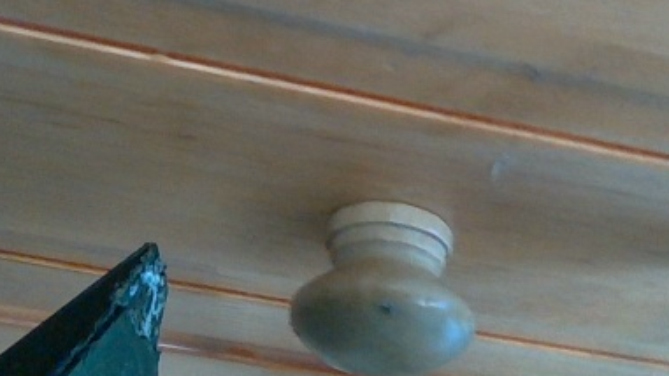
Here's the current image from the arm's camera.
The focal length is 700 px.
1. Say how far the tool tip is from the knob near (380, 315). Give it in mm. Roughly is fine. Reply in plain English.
The separation between the fingertips and the knob near (380, 315) measures 18 mm.
